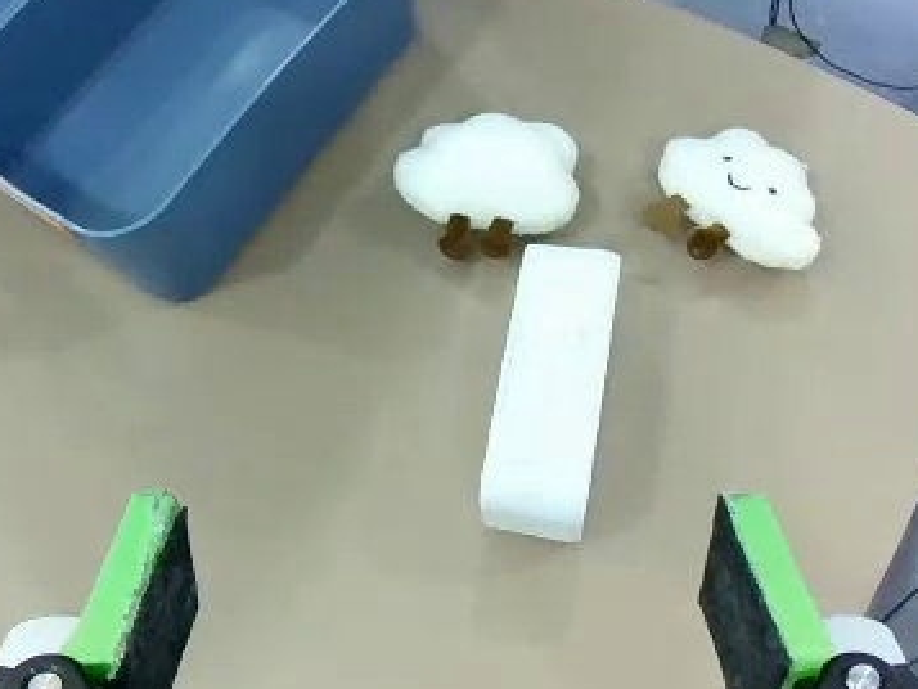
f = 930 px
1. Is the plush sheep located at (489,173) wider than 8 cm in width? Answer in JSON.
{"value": true}
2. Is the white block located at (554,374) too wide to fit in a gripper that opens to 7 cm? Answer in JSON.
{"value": false}
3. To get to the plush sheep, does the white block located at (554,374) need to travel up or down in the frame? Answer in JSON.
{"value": "up"}
